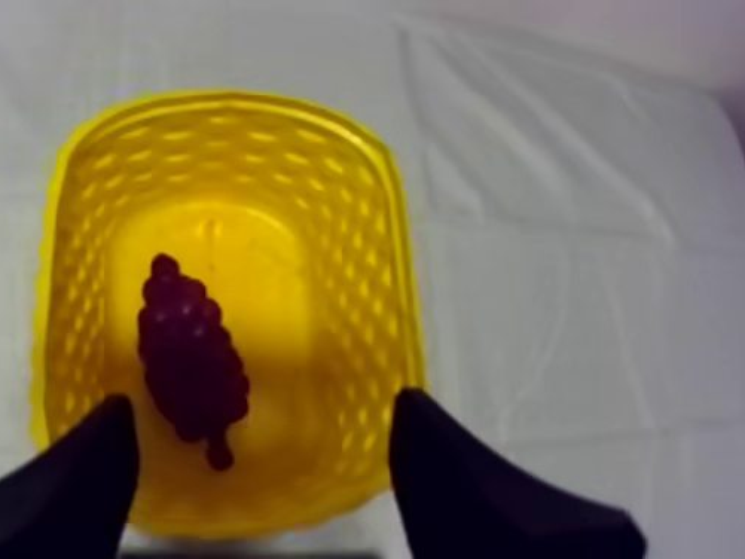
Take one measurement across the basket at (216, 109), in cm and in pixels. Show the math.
Physical size ≈ 18.1 cm
Opposite edges: (33, 315), (418, 315)
Size in the image = 418 - 33 = 385 px
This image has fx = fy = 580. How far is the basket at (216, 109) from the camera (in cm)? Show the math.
Depth = focal length * physical size / size in the image = 580 * 18.1 / 385 = 27.3 cm
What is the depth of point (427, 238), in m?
0.405
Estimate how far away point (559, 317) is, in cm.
40.6
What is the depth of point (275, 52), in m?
0.431
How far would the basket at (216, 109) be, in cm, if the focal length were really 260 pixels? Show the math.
Depth = focal length * physical size / size in the image = 260 * 18.1 / 385 = 12.2 cm
